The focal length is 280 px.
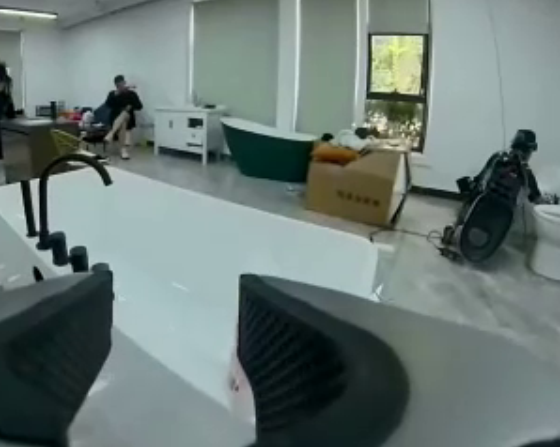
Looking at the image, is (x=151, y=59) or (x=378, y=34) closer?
(x=378, y=34)

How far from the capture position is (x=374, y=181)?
2.335m

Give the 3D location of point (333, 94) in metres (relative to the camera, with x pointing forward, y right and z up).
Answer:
(3.413, 0.737, 1.541)

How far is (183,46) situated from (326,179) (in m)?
3.103

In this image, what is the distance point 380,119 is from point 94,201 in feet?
10.998

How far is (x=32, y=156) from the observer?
1594 mm

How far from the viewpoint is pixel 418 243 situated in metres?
2.314

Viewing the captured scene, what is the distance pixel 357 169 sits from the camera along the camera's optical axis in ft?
7.763

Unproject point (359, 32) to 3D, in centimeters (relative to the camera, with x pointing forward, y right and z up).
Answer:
(298.1, 109.1, 213.1)

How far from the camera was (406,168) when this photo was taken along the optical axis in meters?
2.253

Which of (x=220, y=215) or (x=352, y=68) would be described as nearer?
(x=220, y=215)

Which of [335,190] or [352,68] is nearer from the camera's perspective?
[335,190]

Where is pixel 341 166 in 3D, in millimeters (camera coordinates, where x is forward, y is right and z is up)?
(2478, 528, 465)

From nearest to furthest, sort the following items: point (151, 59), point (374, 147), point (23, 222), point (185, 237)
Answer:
1. point (23, 222)
2. point (185, 237)
3. point (374, 147)
4. point (151, 59)

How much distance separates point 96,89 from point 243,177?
3.785 m

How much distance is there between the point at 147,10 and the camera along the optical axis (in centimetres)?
340.6

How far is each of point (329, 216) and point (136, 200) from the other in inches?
69.55

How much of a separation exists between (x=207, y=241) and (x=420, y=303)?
1.281m

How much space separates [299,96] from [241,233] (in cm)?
302.1

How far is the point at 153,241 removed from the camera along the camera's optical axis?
3.517 ft

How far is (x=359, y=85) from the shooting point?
3259 mm

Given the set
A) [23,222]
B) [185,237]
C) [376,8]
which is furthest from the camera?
[376,8]

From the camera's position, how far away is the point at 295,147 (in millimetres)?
3117
